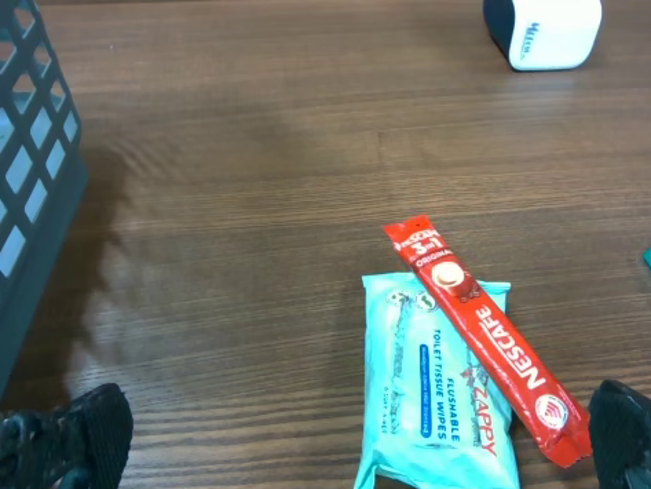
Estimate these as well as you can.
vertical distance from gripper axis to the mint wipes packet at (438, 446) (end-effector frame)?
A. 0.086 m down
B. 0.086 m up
A
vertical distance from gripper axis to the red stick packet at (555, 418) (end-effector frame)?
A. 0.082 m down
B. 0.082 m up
A
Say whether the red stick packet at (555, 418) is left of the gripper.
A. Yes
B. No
B
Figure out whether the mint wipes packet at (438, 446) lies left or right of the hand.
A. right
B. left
A
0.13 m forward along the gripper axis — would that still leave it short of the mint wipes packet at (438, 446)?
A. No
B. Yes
A
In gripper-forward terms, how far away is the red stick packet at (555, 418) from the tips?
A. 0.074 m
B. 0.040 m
A
